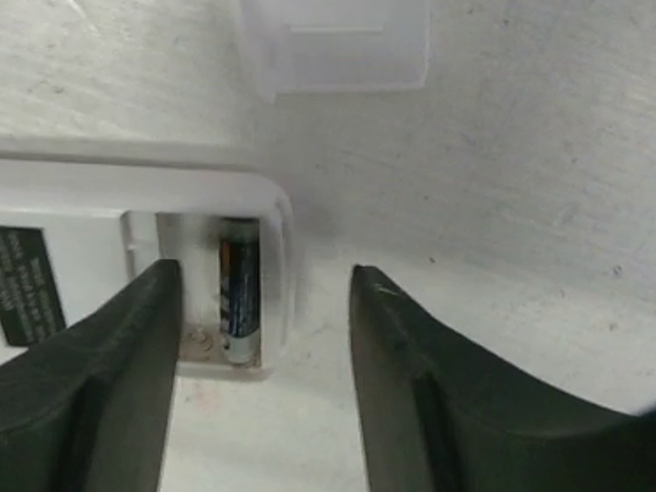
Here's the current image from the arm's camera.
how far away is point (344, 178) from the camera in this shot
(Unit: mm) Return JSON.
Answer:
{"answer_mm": 152}
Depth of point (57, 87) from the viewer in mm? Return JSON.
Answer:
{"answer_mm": 140}
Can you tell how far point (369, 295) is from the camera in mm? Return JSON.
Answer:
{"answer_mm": 128}
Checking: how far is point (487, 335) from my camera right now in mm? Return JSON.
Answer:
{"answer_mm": 180}
